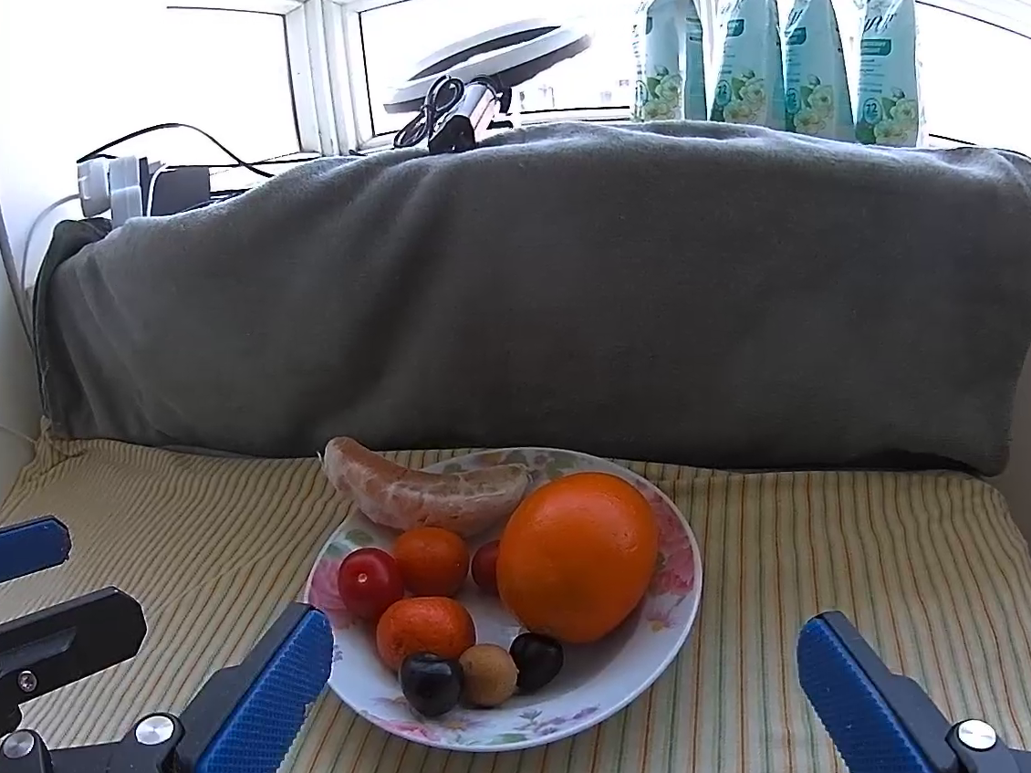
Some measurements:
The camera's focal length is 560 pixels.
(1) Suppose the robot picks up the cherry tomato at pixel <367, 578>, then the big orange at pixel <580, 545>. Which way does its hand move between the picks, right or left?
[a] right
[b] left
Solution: a
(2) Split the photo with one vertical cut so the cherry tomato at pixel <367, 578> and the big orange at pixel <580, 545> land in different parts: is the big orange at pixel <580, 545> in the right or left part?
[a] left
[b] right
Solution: b
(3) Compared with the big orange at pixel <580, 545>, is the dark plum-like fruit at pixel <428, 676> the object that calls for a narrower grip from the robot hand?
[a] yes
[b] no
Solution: a
